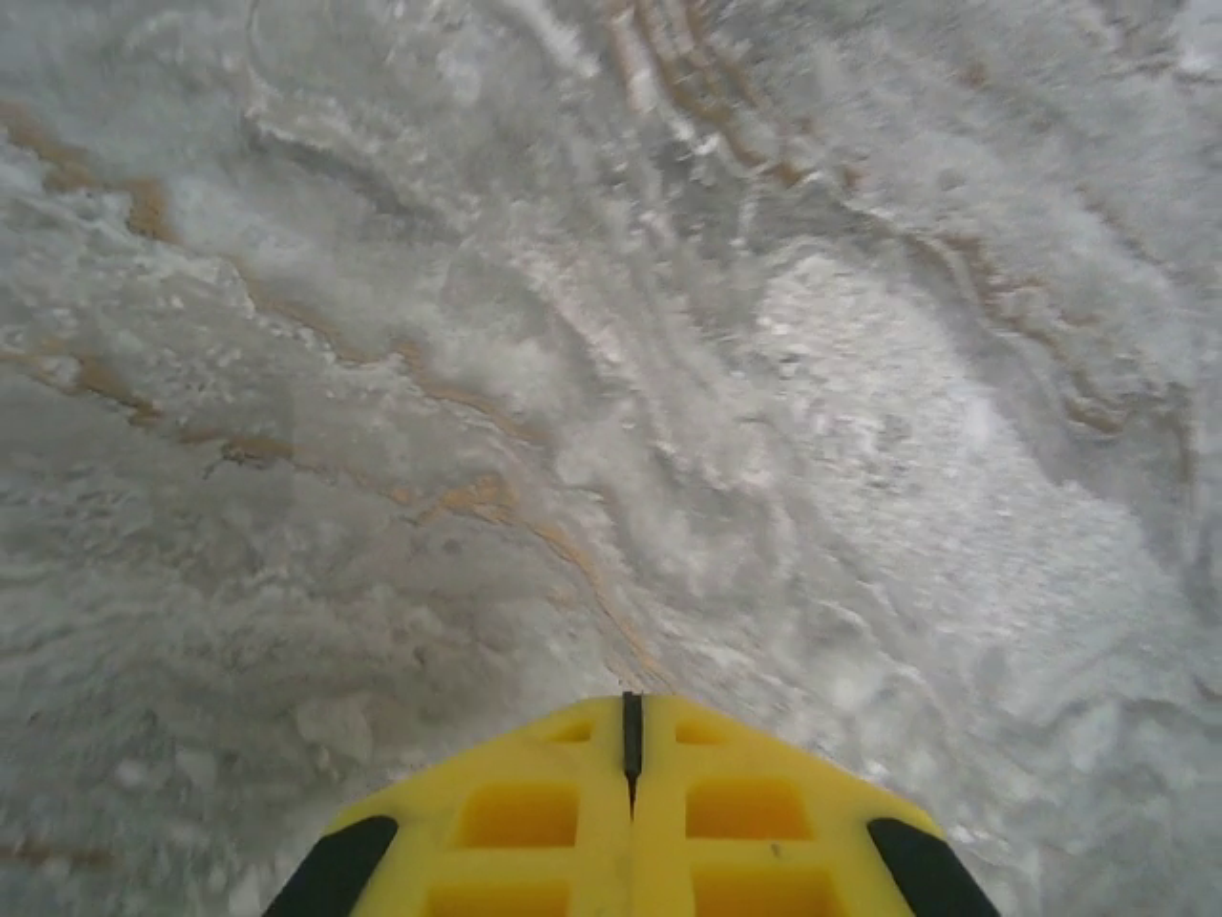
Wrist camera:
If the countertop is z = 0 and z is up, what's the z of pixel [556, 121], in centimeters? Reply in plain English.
It's 0.0 cm up.
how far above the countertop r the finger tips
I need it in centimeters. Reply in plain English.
The tips are 2.0 cm up.
